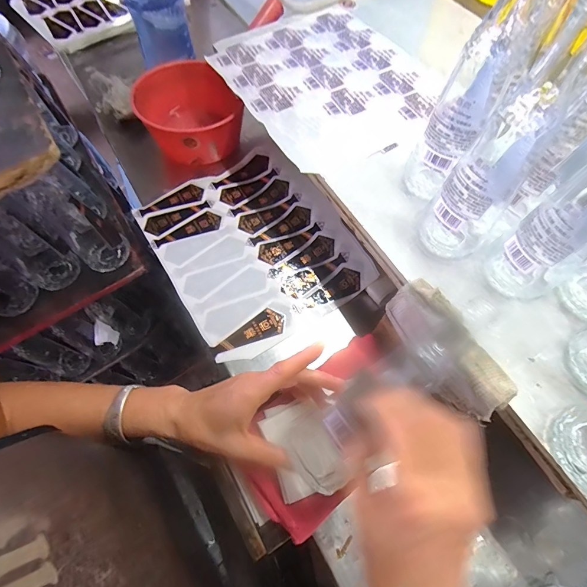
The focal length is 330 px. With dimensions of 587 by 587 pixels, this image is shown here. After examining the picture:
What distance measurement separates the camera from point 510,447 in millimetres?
465

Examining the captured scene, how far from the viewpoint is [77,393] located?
0.322 m

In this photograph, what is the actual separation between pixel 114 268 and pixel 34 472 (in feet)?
1.173

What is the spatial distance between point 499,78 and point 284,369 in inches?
11.67

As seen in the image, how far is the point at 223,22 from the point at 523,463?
120.6 cm

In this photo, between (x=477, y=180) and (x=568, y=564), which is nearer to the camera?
(x=477, y=180)

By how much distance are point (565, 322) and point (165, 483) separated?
0.420m

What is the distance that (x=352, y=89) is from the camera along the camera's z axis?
1.567 feet

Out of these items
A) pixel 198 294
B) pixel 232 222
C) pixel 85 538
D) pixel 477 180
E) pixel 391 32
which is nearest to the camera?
pixel 85 538

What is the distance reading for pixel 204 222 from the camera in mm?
506

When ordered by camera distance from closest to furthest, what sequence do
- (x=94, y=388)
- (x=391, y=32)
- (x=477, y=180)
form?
1. (x=477, y=180)
2. (x=94, y=388)
3. (x=391, y=32)

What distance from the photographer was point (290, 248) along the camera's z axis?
49.4 cm

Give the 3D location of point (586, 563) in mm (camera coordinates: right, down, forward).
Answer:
(300, 277, 334)

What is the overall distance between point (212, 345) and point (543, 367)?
0.351m

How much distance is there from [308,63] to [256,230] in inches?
10.33

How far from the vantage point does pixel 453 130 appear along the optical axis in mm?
314

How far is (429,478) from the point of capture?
7.09 inches

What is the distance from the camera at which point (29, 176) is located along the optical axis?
0.317m

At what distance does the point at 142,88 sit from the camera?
0.549 m

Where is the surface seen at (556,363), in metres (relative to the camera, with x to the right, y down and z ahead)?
(0.241, 0.064, 0.303)

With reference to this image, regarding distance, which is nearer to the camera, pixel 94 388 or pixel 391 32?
pixel 94 388

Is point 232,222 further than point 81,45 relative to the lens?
No

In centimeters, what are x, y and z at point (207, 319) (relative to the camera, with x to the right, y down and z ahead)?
(-11.2, 3.4, 43.3)
